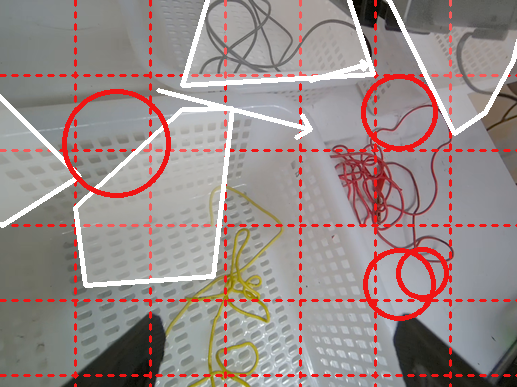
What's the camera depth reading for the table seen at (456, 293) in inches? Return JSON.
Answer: {"answer_in": 12.9}
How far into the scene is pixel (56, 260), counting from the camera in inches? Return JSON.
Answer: {"answer_in": 8.4}
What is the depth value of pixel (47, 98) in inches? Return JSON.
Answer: {"answer_in": 10.0}
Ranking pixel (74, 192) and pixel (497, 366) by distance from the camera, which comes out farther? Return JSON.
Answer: {"answer": "pixel (497, 366)"}
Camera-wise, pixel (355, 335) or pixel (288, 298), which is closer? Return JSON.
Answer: {"answer": "pixel (355, 335)"}
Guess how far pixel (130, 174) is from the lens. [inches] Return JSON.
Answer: {"answer_in": 7.9}
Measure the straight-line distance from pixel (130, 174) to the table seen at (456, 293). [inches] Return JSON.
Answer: {"answer_in": 17.6}
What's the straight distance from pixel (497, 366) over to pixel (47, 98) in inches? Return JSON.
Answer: {"answer_in": 25.4}
